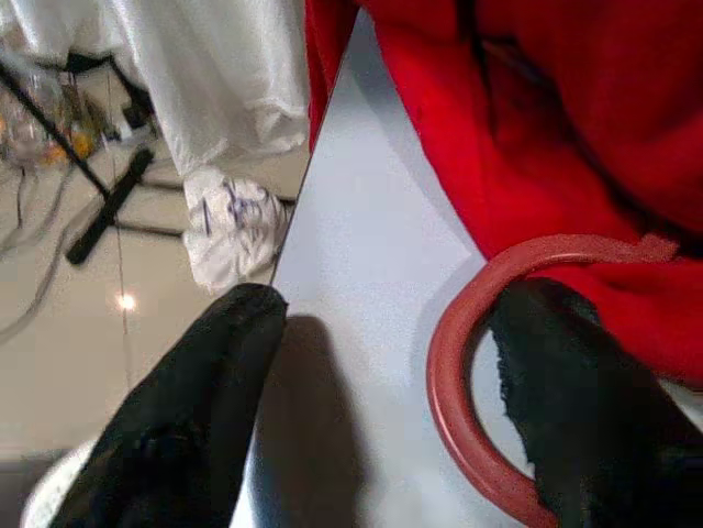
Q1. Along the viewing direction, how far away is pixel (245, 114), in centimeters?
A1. That's 73.0 cm.

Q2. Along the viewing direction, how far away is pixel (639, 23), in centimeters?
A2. That's 7.1 cm.

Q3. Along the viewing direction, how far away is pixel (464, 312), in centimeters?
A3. That's 10.0 cm.

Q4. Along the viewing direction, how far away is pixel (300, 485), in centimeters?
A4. That's 9.0 cm.

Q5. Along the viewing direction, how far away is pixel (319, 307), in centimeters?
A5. That's 11.0 cm.

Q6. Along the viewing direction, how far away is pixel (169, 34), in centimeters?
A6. That's 57.4 cm.

